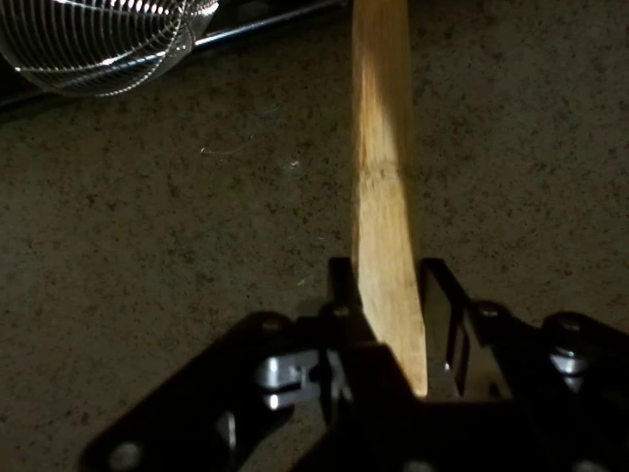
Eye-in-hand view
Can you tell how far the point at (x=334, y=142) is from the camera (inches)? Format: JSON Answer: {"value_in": 18.2}
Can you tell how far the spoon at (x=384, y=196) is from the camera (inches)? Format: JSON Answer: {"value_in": 6.7}
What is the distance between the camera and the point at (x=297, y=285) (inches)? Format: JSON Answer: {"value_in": 18.3}
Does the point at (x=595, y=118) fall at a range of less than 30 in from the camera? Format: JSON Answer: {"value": true}
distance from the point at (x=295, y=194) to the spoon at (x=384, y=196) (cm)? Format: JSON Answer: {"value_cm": 29.4}
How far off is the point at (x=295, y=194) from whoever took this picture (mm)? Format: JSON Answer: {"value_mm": 461}
